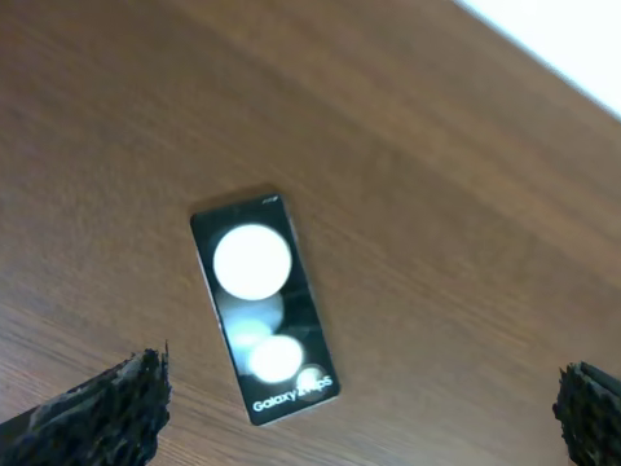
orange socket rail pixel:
Can't see any orange socket rail
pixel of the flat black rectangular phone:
column 264, row 307
